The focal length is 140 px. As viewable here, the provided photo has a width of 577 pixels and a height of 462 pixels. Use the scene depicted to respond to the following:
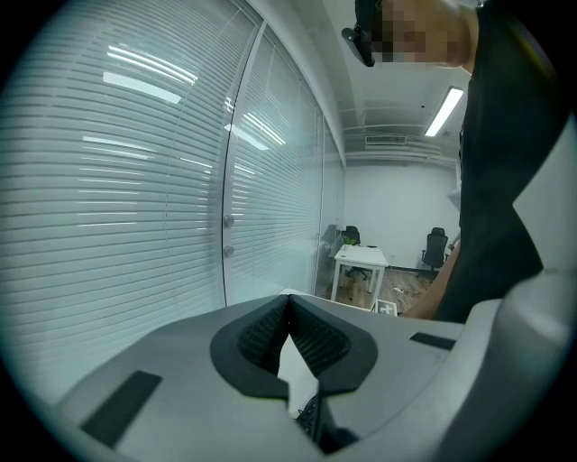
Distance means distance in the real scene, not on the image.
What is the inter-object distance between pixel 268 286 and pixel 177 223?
0.52 meters

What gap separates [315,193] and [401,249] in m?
3.27

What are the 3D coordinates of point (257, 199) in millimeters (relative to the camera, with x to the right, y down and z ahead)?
(-128, -120, 543)

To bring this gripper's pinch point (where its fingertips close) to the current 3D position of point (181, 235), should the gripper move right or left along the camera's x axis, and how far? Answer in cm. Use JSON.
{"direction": "left", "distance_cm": 28.4}

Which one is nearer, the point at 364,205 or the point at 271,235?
the point at 271,235

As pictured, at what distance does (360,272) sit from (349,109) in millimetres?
3498

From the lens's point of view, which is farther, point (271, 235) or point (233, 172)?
point (271, 235)

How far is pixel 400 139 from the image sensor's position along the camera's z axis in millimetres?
2194

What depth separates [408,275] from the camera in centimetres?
262.9

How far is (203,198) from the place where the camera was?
1.131ft

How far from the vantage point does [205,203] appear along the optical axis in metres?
0.35

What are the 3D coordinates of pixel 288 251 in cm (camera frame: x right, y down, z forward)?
(0.2, 13.8, 84.1)

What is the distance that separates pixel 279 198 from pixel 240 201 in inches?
10.49

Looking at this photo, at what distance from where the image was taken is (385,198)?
2986 mm

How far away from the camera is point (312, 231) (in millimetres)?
1221

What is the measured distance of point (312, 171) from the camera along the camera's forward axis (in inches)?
43.31

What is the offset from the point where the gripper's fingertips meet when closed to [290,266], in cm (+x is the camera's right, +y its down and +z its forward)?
(0.6, 19.5, 77.2)

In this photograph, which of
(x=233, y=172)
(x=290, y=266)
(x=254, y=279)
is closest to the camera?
(x=233, y=172)

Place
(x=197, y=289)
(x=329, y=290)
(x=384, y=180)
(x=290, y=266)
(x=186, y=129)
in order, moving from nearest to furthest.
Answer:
1. (x=186, y=129)
2. (x=197, y=289)
3. (x=290, y=266)
4. (x=329, y=290)
5. (x=384, y=180)

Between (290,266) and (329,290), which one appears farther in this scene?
(329,290)

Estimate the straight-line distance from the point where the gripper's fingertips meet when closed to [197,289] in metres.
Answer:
0.38

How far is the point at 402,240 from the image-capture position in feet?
9.47

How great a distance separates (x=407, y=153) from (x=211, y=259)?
401.3 centimetres

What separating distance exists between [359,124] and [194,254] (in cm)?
362.0

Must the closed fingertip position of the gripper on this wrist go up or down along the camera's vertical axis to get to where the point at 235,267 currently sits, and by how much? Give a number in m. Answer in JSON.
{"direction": "down", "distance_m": 0.086}

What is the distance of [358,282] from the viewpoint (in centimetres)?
242.5

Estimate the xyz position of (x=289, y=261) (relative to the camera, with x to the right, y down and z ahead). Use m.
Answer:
(0.008, 0.208, 0.867)
